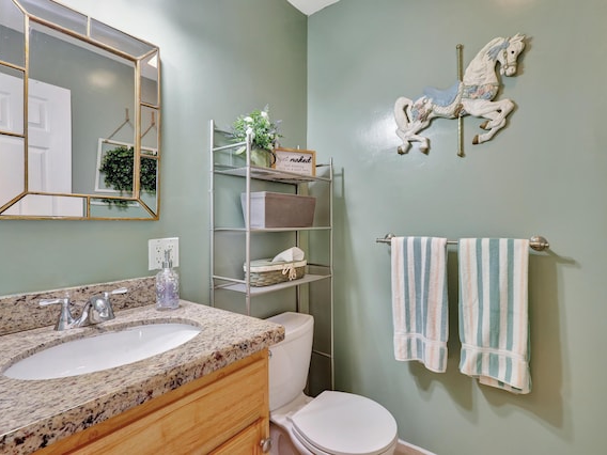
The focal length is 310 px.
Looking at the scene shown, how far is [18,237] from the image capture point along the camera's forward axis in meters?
0.92

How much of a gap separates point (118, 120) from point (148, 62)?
26cm

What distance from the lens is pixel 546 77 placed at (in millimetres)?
1148

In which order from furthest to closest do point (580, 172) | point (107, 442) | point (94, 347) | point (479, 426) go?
point (479, 426) > point (580, 172) > point (94, 347) > point (107, 442)

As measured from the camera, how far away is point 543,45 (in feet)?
3.78

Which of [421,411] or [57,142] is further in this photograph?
[421,411]

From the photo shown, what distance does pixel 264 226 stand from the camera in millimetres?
1361

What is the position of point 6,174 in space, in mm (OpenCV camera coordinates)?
(-813, -145, 891)

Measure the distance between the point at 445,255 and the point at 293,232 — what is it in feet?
2.71

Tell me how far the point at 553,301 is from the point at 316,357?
1.23 meters

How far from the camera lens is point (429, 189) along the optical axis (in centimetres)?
144

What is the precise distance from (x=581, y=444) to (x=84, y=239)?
191 centimetres

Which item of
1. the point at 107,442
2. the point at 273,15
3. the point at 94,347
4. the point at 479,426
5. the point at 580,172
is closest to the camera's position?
the point at 107,442

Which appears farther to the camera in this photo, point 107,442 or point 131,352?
point 131,352

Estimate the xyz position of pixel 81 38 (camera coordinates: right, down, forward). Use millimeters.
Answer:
(-709, -605, 1028)

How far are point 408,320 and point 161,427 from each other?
1106 mm

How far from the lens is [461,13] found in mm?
1342

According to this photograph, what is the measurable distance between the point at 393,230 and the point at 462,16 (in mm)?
1005

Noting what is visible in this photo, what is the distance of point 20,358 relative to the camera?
0.75m

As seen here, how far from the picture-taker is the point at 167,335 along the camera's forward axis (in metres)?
1.00

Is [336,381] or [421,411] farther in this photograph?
[336,381]

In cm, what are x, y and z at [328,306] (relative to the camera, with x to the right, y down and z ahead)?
(15, 46, 180)

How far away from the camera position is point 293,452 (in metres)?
1.27
